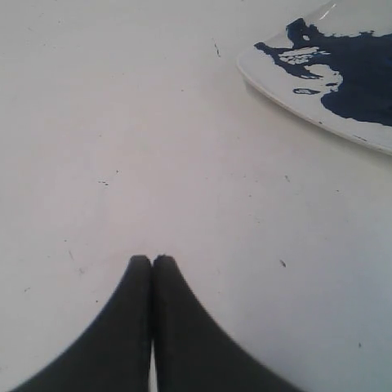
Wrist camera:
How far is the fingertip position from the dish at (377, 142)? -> 25 cm
